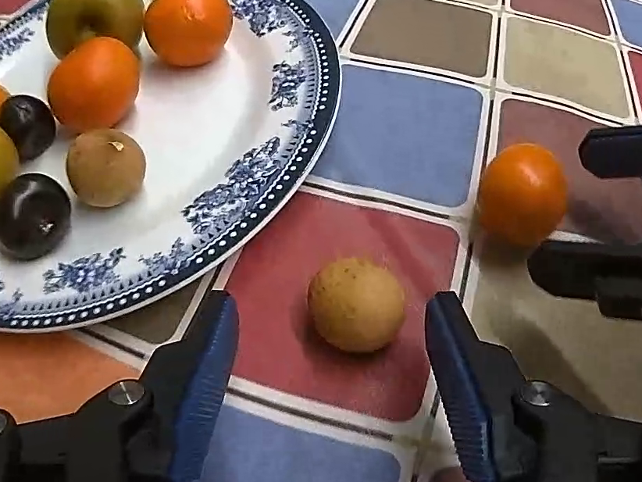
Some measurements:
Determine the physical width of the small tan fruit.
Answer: 2.6 cm
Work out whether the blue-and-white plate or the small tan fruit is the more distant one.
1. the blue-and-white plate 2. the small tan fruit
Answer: 1.
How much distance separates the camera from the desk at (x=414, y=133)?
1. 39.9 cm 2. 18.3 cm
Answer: 2.
